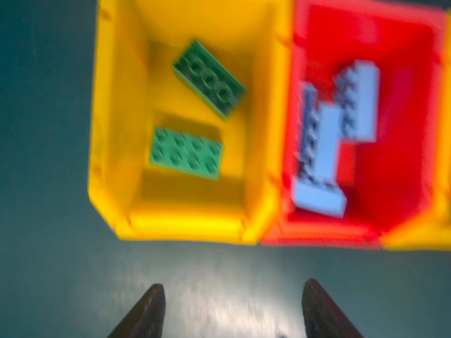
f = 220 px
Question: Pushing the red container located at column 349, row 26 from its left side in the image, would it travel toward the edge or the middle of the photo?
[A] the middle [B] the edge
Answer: [B] the edge

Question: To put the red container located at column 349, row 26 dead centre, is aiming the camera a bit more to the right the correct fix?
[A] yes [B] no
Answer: [A] yes

